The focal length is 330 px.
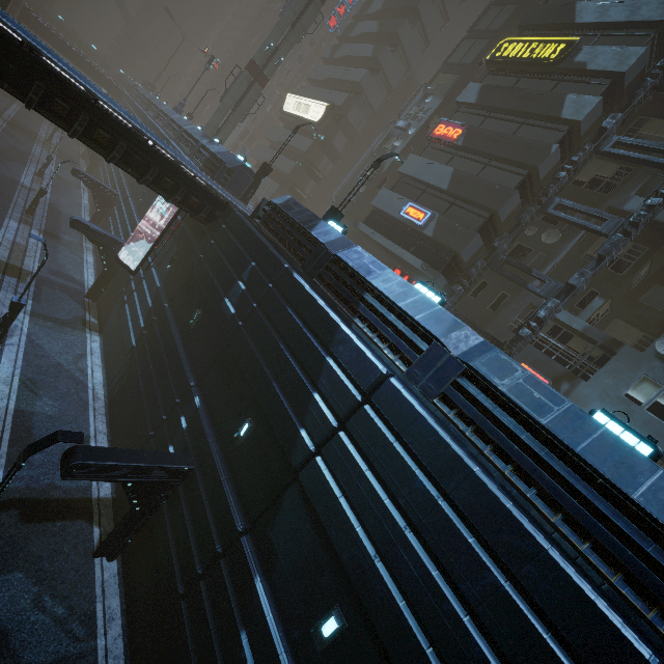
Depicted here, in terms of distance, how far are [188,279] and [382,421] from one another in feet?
43.3

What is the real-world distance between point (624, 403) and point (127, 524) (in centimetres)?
2085

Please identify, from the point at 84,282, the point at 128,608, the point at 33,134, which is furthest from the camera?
the point at 33,134

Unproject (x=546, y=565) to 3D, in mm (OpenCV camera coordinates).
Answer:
(3441, 3757, 5332)

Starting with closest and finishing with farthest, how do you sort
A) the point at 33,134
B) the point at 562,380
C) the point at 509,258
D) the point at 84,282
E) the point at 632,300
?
the point at 562,380 → the point at 509,258 → the point at 632,300 → the point at 84,282 → the point at 33,134

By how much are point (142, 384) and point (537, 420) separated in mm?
15697

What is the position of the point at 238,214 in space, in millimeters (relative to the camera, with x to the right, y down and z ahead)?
(-4441, -5570, 15703)

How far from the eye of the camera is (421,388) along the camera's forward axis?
7996 millimetres

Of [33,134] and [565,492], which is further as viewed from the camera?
[33,134]

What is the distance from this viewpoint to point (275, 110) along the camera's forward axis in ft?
188

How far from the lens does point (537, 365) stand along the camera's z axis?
17500 millimetres

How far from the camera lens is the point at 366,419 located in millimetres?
8078

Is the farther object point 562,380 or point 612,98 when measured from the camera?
point 612,98

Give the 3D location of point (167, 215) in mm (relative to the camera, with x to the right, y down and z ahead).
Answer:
(-10518, -7465, 21234)

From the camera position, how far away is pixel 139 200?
2688cm

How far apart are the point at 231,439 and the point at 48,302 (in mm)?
17690

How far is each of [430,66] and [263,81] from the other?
2020 centimetres

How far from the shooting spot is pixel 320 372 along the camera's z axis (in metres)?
9.43

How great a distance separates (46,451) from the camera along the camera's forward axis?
1328 centimetres

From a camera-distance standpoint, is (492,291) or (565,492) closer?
(565,492)

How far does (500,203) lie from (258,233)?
1370cm

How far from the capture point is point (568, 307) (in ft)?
62.1

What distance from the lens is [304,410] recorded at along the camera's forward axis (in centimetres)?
929
